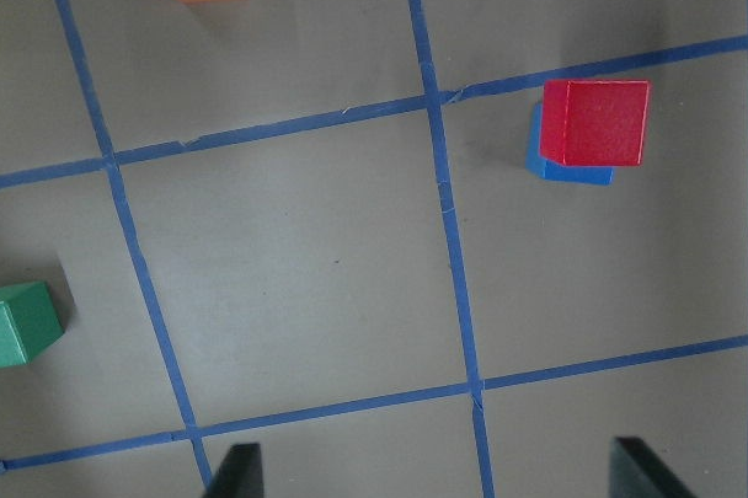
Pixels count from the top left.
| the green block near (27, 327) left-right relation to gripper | left |
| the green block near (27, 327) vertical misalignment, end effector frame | 1.2 inches down |
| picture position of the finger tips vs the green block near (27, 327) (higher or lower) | lower |
